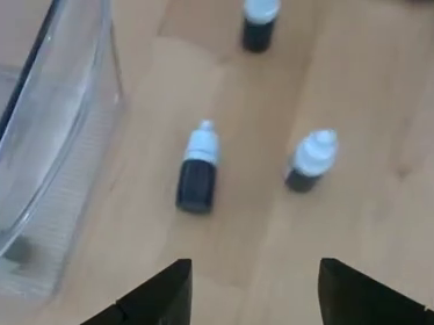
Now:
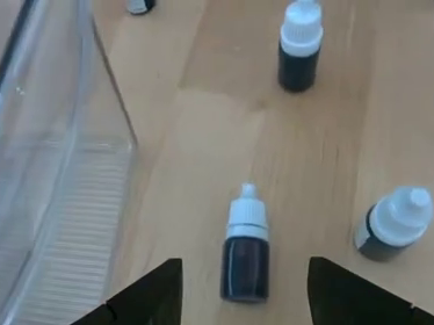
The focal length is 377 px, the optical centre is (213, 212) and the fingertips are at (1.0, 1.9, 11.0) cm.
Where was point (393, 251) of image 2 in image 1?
[309, 183]
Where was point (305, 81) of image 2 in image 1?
[262, 45]
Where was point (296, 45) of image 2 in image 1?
[256, 14]
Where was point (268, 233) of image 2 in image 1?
[217, 160]
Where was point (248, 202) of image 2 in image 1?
[206, 134]
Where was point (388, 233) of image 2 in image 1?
[305, 166]
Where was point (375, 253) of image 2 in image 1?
[296, 184]
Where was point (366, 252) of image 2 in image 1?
[290, 184]
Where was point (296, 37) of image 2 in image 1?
[257, 7]
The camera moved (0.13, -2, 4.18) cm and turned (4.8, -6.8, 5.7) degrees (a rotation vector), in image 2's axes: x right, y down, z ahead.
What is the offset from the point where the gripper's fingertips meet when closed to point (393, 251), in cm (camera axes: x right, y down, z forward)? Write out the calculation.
Same point in image 1: (309, 183)
Lens distortion: small
With the camera's turn undone = (309, 183) rotated by (-4.8, 6.8, -5.7) degrees = (356, 202)
Disparity in y = 202 - 251 = -49 px
Pixels from centre = 202 - 212 = -10 px
Depth = (focal length · move down - pixels from centre · move ahead) / disparity = (377 · (-2) - (-10) · 4.18) / (-49) = (-754 - (-41.8)) / (-49) = -712.2 / (-49) = 14.5 cm
Right of the camera = (x - centre x) · depth / focal length = (393 - 213) · 14.5 / 377 = 6.9 cm
Down from the camera = (y - centre y) · depth / focal length = (251 - 212) · 14.5 / 377 = 1.5 cm
Offset = (right, down, depth) - fingertips = (6.9, 1.5, 14.5) - (1.0, 1.9, 11.0) = (5.9, -0.4, 3.5) cm
Is that point where the fingertips would close? no
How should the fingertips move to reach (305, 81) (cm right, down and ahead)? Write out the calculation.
Same point in image 1: (262, 45)
Lens distortion: small, but the point shifts too little to triangulate reliably
Estimated depth ≈ 18.2 cm
Right of the camera = (x - centre x) · depth / focal length = (305 - 213) · 18.2 / 377 = 4.4 cm
Down from the camera = (y - centre y) · depth / focal length = (81 - 212) · 18.2 / 377 = -6.3 cm
Offset = (right, down, depth) - fingertips = (4.4, -6.3, 18.2) - (1.0, 1.9, 11.0) = (3.4, -8.2, 7.2) cm
Is that point where the fingertips would close? no
